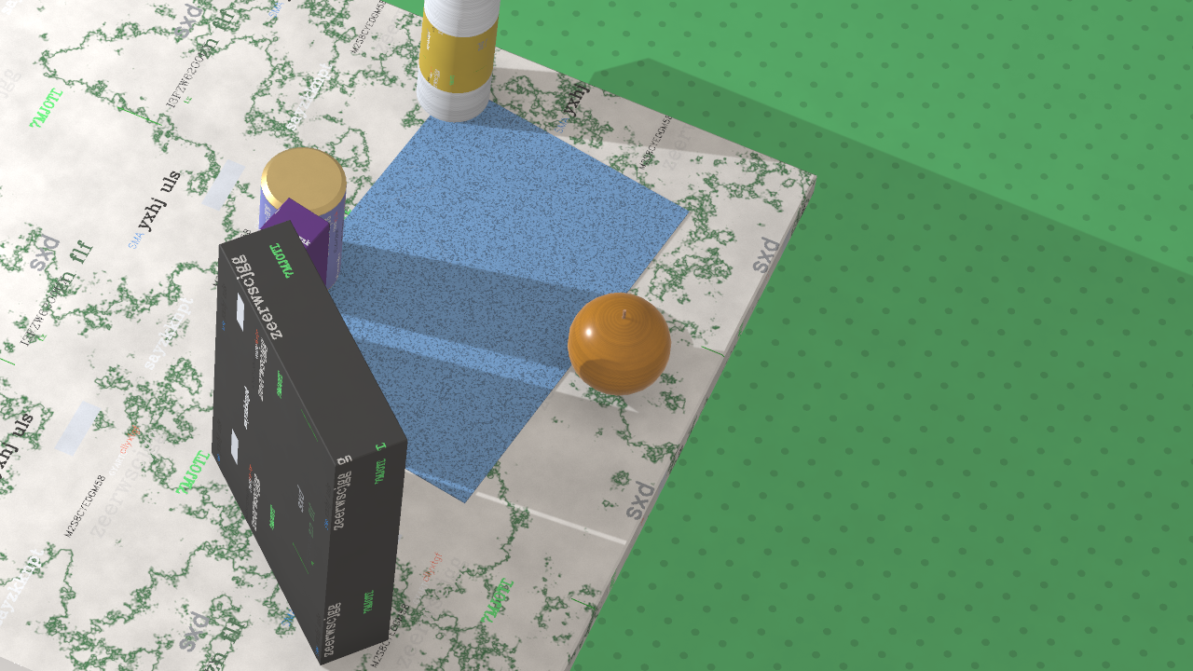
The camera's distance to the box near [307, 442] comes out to 3.49 m.
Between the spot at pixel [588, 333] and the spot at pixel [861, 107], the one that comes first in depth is the spot at pixel [588, 333].
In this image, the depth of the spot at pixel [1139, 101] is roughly 5.16 m.
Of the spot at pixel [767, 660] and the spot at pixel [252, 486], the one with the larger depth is the spot at pixel [767, 660].
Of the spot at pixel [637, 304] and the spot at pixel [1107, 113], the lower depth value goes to the spot at pixel [637, 304].
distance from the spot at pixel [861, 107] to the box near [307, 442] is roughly 1.74 m
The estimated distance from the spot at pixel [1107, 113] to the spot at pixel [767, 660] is 0.78 m.
